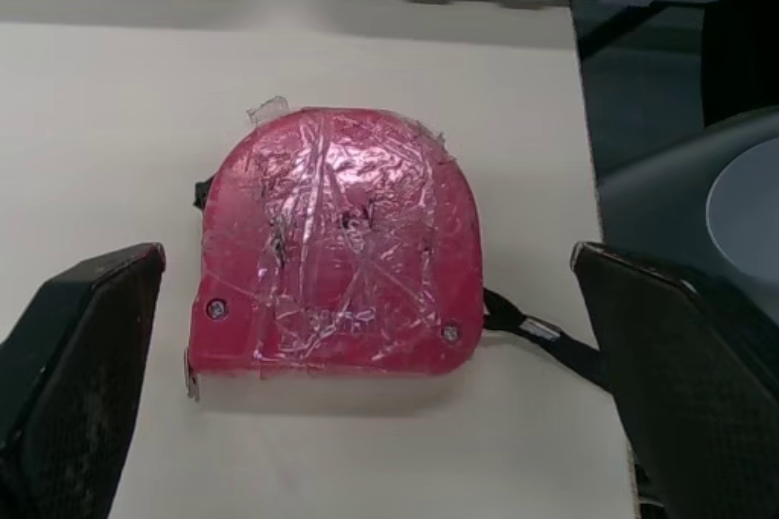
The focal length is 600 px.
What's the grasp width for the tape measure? ~5.6 centimetres.
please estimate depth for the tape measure ~12.1 centimetres.
